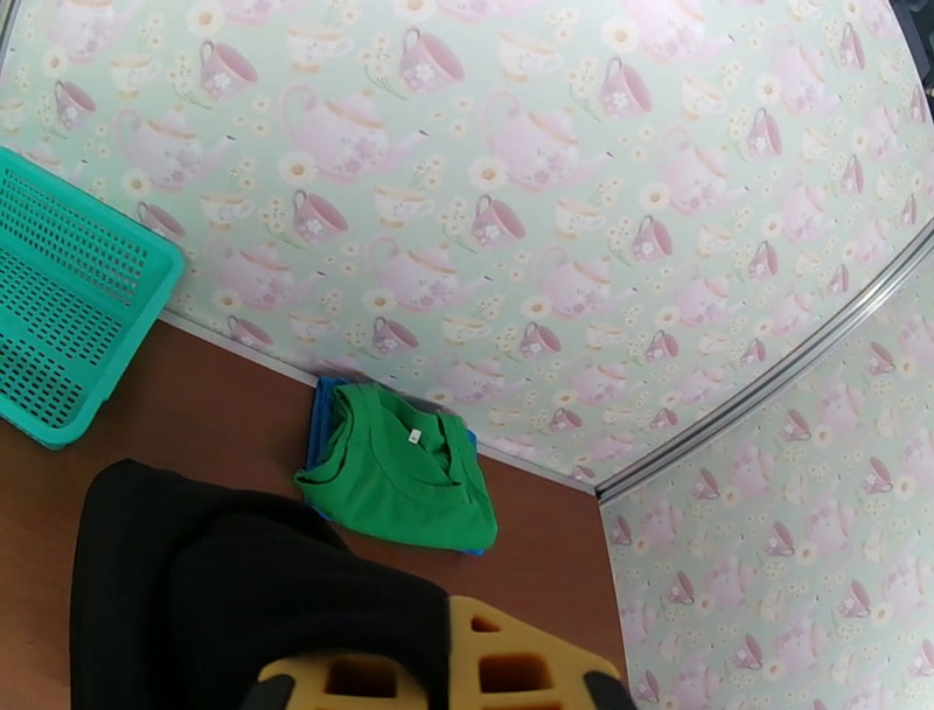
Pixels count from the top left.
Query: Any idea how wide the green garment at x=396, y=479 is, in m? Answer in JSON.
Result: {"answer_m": 0.228}
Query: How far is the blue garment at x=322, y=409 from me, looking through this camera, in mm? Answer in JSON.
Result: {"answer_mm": 585}
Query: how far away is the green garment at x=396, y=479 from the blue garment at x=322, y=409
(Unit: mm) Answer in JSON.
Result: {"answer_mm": 134}
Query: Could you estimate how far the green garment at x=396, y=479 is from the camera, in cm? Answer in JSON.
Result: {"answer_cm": 52.4}
